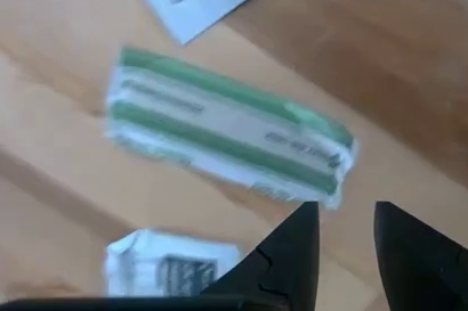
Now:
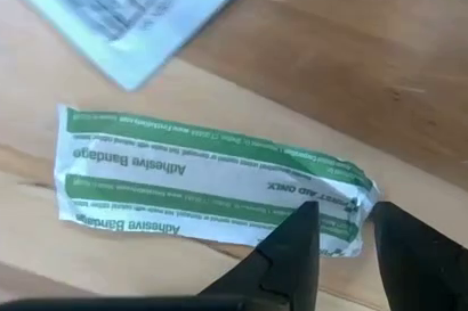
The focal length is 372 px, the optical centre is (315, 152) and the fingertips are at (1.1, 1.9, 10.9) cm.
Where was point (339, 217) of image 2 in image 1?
[322, 171]
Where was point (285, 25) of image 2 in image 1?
[313, 10]
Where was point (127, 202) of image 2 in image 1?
[156, 129]
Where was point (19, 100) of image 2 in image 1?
[92, 38]
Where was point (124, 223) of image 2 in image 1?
[150, 147]
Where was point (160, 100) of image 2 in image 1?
[202, 55]
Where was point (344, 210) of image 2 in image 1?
[327, 165]
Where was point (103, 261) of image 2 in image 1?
[124, 182]
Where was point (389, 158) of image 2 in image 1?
[372, 126]
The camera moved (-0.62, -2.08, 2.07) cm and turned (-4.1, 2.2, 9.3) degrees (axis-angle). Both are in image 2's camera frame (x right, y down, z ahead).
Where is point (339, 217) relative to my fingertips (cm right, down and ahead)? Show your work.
Same point in image 1: (322, 171)
Lens distortion: small
Without the rotation = (322, 171) rotated by (4.1, -2.2, -9.3) degrees = (309, 144)
Disparity in y = 144 - 217 = -73 px
Pixels from centre = 144 - 152 = -8 px
Depth = (focal length * move down - pixels from centre * move ahead) / disparity = (372 * (-2.08) - (-8) * 2.07) / (-73) = (-773.76 - (-16.56)) / (-73) = -757.2 / (-73) = 10.4 cm
Right of the camera = (x - centre x) * depth / focal length = (339 - 315) * 10.4 / 372 = 0.7 cm
Down from the camera = (y - centre y) * depth / focal length = (217 - 152) * 10.4 / 372 = 1.8 cm
From the fingertips = (right, down, depth) - fingertips = (0.7, 1.8, 10.4) - (1.1, 1.9, 10.9) = (-0.4, -0.1, -0.5) cm
Between the fingers? yes
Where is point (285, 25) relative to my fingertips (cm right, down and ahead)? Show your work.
Same point in image 1: (313, 10)
Lens distortion: small
Without the rotation = (313, 10) rotated by (4.1, -2.2, -9.3) degrees = (273, -18)
Disparity in y = -18 - 25 = -43 px
Pixels from centre = -18 - 152 = -170 px
Depth = (focal length * move down - pixels from centre * move ahead) / disparity = (372 * (-2.08) - (-170) * 2.07) / (-43) = (-773.76 - (-351.9)) / (-43) = -421.86 / (-43) = 9.8 cm
Right of the camera = (x - centre x) * depth / focal length = (285 - 315) * 9.8 / 372 = -0.8 cm
Down from the camera = (y - centre y) * depth / focal length = (25 - 152) * 9.8 / 372 = -3.3 cm
From the fingertips = (right, down, depth) - fingertips = (-0.8, -3.3, 9.8) - (1.1, 1.9, 10.9) = (-1.9, -5.2, -1.1) cm
Between the fingers? no
